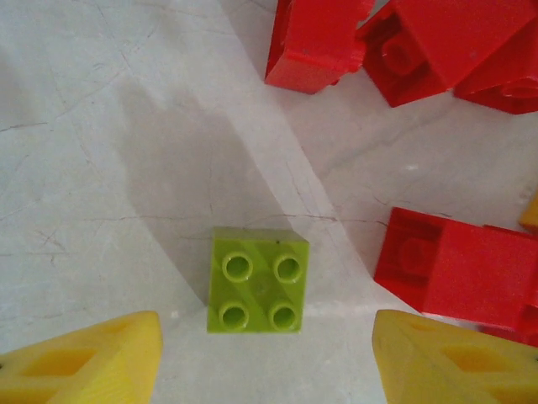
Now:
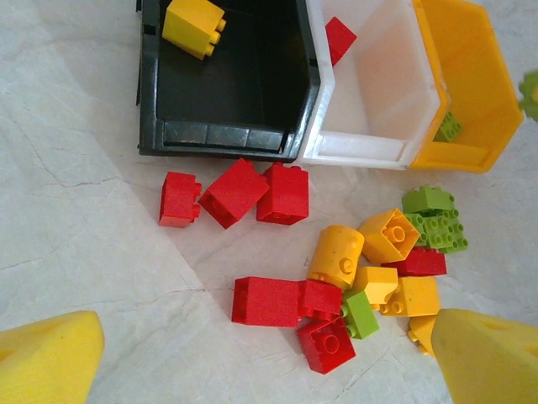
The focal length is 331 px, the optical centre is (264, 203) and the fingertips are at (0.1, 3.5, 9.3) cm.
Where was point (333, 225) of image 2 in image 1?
out of view
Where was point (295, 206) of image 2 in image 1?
out of view
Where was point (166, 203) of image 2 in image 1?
[290, 29]
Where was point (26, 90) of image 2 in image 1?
out of view
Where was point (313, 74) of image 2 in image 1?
out of view
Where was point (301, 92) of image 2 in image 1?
out of view
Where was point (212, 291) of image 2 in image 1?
[349, 223]
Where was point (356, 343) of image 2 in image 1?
out of view
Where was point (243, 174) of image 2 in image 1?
out of view
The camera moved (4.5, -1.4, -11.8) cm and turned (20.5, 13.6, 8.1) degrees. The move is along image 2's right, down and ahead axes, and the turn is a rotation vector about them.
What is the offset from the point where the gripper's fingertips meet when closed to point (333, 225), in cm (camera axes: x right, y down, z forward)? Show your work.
Same point in image 1: out of view, so can't triangulate
Depth by eye ≈ 28.0 cm
Right of the camera = (x − centre x) × depth / focal length = (333 − 264) × 28.0 / 331 = 5.8 cm
Down from the camera = (y − centre y) × depth / focal length = (225 − 203) × 28.0 / 331 = 1.9 cm
From the fingertips = (right, down, depth) − fingertips = (5.8, 1.9, 28.0) − (0.1, 3.5, 9.3) = (5.7, -1.6, 18.7) cm
Between the fingers? no
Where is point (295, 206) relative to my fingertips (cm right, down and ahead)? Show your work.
Same point in image 1: out of view, so can't triangulate
Depth by eye ≈ 25.4 cm
Right of the camera = (x − centre x) × depth / focal length = (295 − 264) × 25.4 / 331 = 2.4 cm
Down from the camera = (y − centre y) × depth / focal length = (206 − 203) × 25.4 / 331 = 0.2 cm
From the fingertips = (right, down, depth) − fingertips = (2.4, 0.2, 25.4) − (0.1, 3.5, 9.3) = (2.3, -3.3, 16.1) cm
Between the fingers? no
